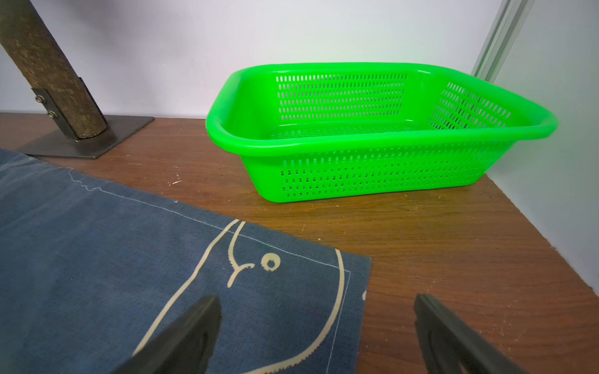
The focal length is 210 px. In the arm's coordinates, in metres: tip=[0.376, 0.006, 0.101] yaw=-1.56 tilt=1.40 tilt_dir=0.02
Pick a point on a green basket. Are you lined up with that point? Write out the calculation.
Green basket: pixel (390, 107)
Going straight down, the gripper lands at: (304, 368)
Offset right in the picture ~ 0.168 m
Offset up in the picture ~ 0.376 m
Picture right, in the arm's axes = (cos(yaw), sin(yaw)) = (cos(-1.56), sin(-1.56)) = (0.011, -1.000)
Picture up, in the arm's axes = (-sin(yaw), cos(yaw)) = (1.000, 0.011)
Move = offset right * picture right + offset up * picture up = 0.168 * (0.011, -1.000) + 0.376 * (1.000, 0.011) = (0.378, -0.164) m
Goal = tip + move = (0.376, 0.006) + (0.378, -0.164) = (0.754, -0.158) m
Distance to move = sqrt(0.378**2 + (-0.164)**2) = 0.412 m
Lined up (within 0.02 m)? 0.412 >= 0.02, so no
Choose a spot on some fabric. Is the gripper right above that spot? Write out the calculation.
Fabric: pixel (104, 247)
Going straight down, the gripper lands at: (304, 368)
Offset right in the picture ~ -0.206 m
Offset up in the picture ~ 0.090 m
Picture right, in the arm's axes = (cos(yaw), sin(yaw)) = (cos(-1.56), sin(-1.56)) = (0.011, -1.000)
Picture up, in the arm's axes = (-sin(yaw), cos(yaw)) = (1.000, 0.011)
Move = offset right * picture right + offset up * picture up = -0.206 * (0.011, -1.000) + 0.090 * (1.000, 0.011) = (0.088, 0.207) m
Goal = tip + move = (0.376, 0.006) + (0.088, 0.207) = (0.464, 0.213) m
Distance to move = sqrt(0.088**2 + 0.207**2) = 0.225 m
Lined up (within 0.02 m)? 0.225 >= 0.02, so no
